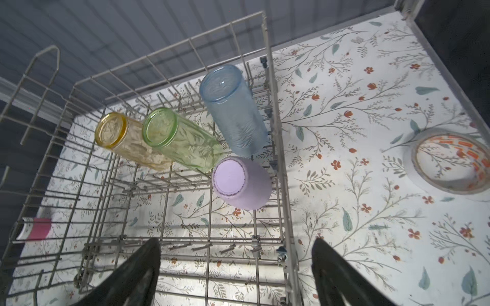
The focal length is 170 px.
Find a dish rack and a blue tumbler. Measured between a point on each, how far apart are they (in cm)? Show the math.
Dish rack: at (268, 247), depth: about 30.9 cm
Blue tumbler: at (225, 91), depth: about 22.9 cm
Offset across the image: about 24.9 cm
Depth offset = 30.9 - 22.9 = 8.0 cm
Total distance = sqrt(offset across the image^2 + depth offset^2) = sqrt(24.9^2 + 8.0^2) = 26.2 cm
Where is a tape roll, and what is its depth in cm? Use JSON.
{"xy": [434, 163], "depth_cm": 27.3}
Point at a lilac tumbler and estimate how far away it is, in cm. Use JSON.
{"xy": [242, 184], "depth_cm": 21.3}
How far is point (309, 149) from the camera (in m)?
0.347
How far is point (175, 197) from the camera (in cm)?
41.3
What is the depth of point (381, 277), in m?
0.247
